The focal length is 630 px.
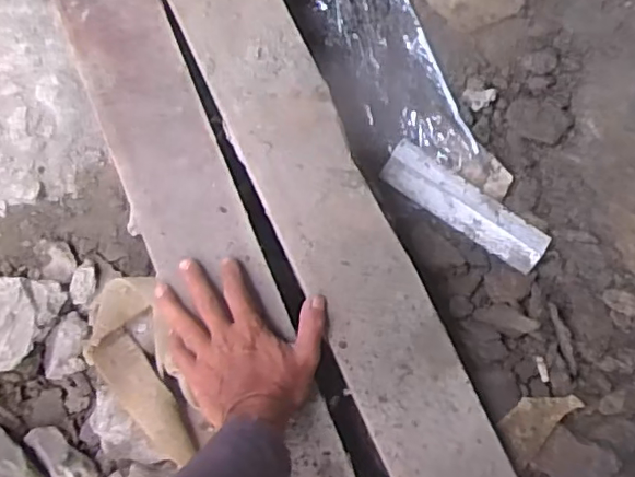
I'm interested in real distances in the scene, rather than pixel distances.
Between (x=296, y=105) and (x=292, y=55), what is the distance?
0.179 ft

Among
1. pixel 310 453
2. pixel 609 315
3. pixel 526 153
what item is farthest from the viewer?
pixel 526 153

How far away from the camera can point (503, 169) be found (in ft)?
2.46

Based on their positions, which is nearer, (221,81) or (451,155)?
(221,81)

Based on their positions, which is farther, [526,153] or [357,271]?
[526,153]

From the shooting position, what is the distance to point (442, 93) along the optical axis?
78.0cm

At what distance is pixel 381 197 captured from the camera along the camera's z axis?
30.81 inches

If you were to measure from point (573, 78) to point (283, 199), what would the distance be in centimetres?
39.3

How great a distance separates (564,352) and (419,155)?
28.2 centimetres

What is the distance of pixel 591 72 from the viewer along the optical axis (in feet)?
2.49

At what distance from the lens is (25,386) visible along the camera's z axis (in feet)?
2.46

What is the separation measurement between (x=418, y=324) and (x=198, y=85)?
13.62 inches

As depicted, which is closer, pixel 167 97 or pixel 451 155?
pixel 167 97

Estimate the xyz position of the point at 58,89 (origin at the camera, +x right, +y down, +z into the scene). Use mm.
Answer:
(-315, -181, 776)

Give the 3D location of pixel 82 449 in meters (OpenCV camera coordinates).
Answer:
(-0.274, 0.246, 0.729)

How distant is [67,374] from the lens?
75.2cm

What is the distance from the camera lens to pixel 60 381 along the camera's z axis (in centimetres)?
75.6

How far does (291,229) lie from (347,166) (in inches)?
3.47

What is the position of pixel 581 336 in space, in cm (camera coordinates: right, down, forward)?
(29.6, 11.0, 69.9)

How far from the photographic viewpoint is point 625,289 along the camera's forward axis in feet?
2.29

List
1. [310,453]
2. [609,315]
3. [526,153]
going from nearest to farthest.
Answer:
[310,453] < [609,315] < [526,153]

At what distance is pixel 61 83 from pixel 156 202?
24.3 centimetres

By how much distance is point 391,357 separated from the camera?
2.067ft
